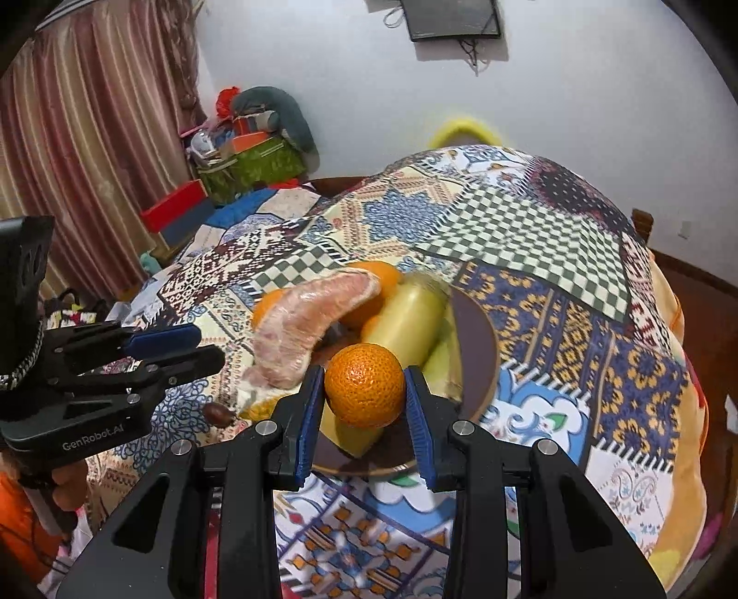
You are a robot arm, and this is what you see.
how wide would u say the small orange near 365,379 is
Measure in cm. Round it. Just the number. 3
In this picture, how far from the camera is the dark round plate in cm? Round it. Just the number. 15
